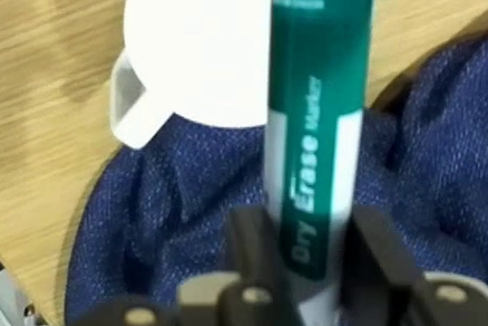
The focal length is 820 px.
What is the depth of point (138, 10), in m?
0.286
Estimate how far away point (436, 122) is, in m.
0.400
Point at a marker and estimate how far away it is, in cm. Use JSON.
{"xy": [319, 135], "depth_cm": 14.5}
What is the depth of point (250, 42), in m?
0.300
